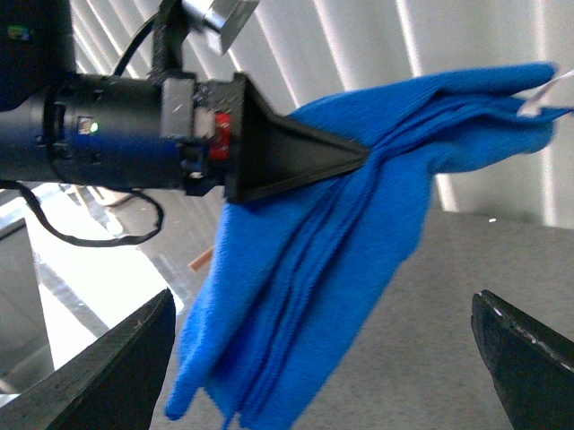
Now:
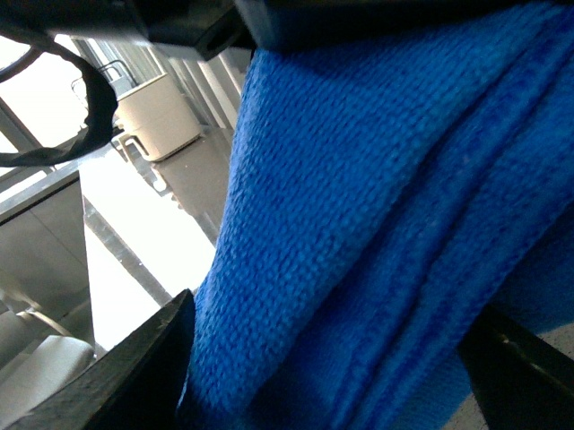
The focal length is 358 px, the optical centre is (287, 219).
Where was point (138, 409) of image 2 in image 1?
on the gripper
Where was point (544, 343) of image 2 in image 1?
on the gripper
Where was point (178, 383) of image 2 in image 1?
on the gripper
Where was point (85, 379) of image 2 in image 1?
on the gripper
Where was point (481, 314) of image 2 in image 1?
on the gripper
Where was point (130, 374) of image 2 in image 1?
on the gripper
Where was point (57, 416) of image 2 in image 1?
on the gripper
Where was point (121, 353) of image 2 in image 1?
on the gripper
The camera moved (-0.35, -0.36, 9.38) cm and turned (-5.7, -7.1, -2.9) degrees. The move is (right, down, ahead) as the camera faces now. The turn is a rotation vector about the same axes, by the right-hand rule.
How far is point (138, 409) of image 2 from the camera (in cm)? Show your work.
Match in image 1: it moves with the camera, so can't triangulate
Depth ≈ 7.0 cm
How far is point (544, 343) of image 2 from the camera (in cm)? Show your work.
Match in image 1: it moves with the camera, so can't triangulate
Depth ≈ 7.4 cm
